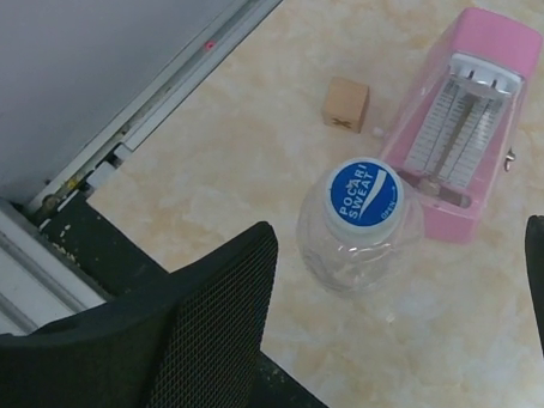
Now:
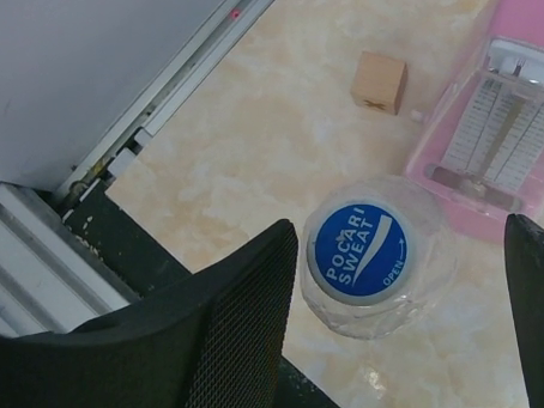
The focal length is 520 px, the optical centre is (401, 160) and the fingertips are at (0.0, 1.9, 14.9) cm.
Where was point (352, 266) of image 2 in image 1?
[358, 205]
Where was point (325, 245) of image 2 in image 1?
[337, 191]
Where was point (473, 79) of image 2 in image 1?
[436, 85]
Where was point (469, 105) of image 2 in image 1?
[431, 108]
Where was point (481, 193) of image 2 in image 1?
[436, 190]
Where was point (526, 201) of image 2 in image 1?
[473, 197]
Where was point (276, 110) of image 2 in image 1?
[251, 127]
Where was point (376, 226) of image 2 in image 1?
[375, 177]
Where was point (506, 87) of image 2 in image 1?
[462, 89]
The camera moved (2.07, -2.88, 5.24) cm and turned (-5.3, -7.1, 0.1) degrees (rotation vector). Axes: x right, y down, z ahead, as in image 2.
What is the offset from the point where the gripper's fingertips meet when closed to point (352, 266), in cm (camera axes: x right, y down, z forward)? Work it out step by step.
Match in image 1: (358, 205)
Lens distortion: small
Corrected for the turn = (358, 205) rotated by (5.3, 7.1, -0.1) degrees = (423, 157)
Disparity in y = 157 - 266 = -109 px
Pixels from centre = 157 - 160 = -3 px
Depth = (focal length × move down - pixels from centre × move ahead) / disparity = (520 × (-2.88) - (-3) × 5.24) / (-109) = (-1497.6 - (-15.72)) / (-109) = -1481.88 / (-109) = 13.6 cm
Right of the camera = (x - centre x) × depth / focal length = (352 - 401) × 13.6 / 520 = -1.3 cm
Down from the camera = (y - centre y) × depth / focal length = (266 - 160) × 13.6 / 520 = 2.8 cm
From the fingertips = (right, down, depth) - fingertips = (-1.3, 2.8, 13.6) - (0.0, 1.9, 14.9) = (-1.3, 0.9, -1.3) cm
Would the fingertips close on that exact spot? yes
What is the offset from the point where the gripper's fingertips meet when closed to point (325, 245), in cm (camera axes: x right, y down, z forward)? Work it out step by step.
Match in image 1: (337, 191)
Lens distortion: small
Corrected for the turn = (337, 191) rotated by (5.3, 7.1, -0.1) degrees = (402, 143)
Disparity in y = 143 - 245 = -102 px
Pixels from centre = 143 - 160 = -17 px
Depth = (focal length × move down - pixels from centre × move ahead) / disparity = (520 × (-2.88) - (-17) × 5.24) / (-102) = (-1497.6 - (-89.08)) / (-102) = -1408.52 / (-102) = 13.8 cm
Right of the camera = (x - centre x) × depth / focal length = (325 - 401) × 13.8 / 520 = -2.0 cm
Down from the camera = (y - centre y) × depth / focal length = (245 - 160) × 13.8 / 520 = 2.3 cm
From the fingertips = (right, down, depth) - fingertips = (-2.0, 2.3, 13.8) - (0.0, 1.9, 14.9) = (-2.0, 0.4, -1.1) cm
Would the fingertips close on that exact spot? maybe
